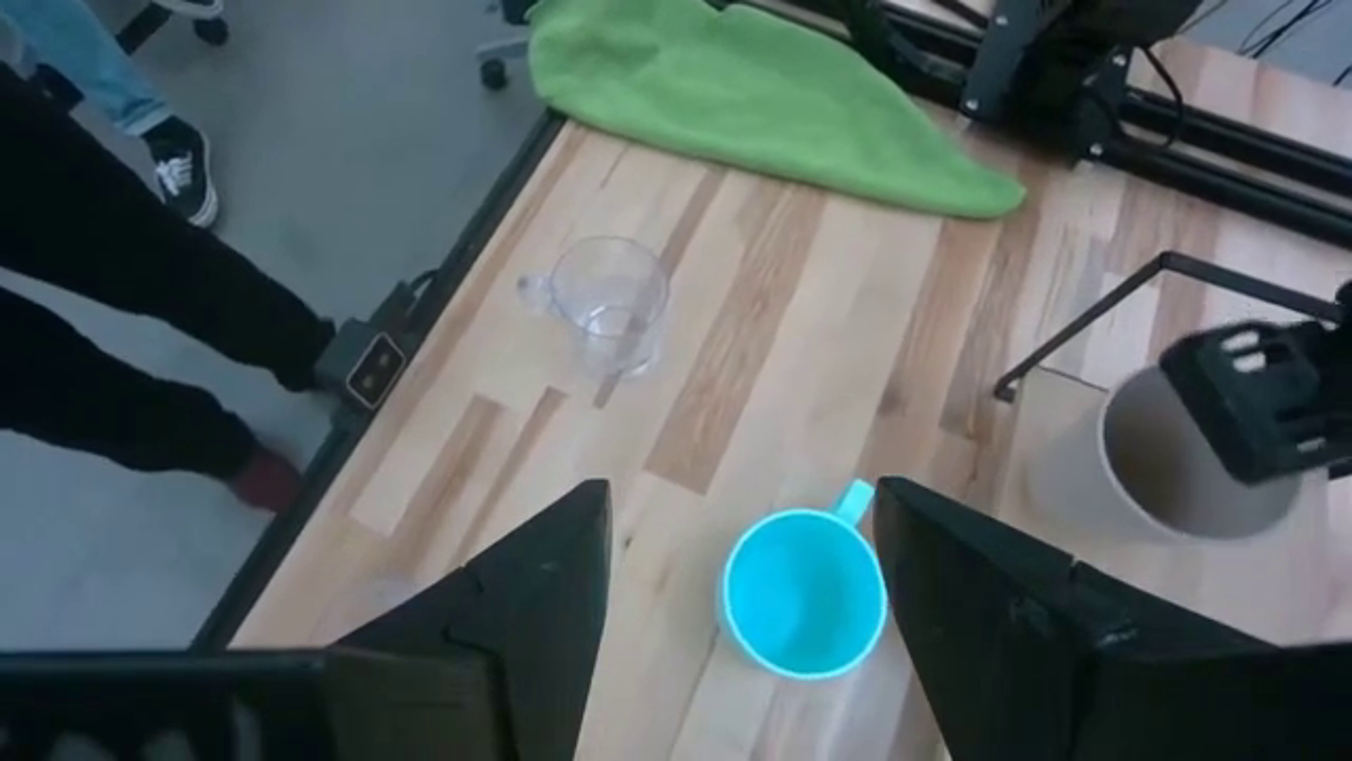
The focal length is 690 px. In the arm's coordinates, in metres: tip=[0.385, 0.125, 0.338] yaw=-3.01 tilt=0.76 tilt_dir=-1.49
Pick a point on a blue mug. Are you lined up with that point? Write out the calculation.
Blue mug: pixel (803, 592)
Where the gripper would land if it went straight down: (662, 627)
Offset right in the picture ≈ 0.087 m
Offset up in the picture ≈ 0.020 m
Picture right, in the arm's axes = (cos(yaw), sin(yaw)) = (cos(-3.01), sin(-3.01)) = (-0.991, -0.131)
Picture up, in the arm's axes = (-sin(yaw), cos(yaw)) = (0.131, -0.991)
Move = offset right * picture right + offset up * picture up = 0.087 * (-0.991, -0.131) + 0.020 * (0.131, -0.991) = (-0.084, -0.031) m
New position = tip + move = (0.385, 0.125) + (-0.084, -0.031) = (0.301, 0.094) m
Distance to move = sqrt((-0.084)^2 + (-0.031)^2) = 0.090 m
Lined up (within 0.02 m)? 0.090 >= 0.02, so no
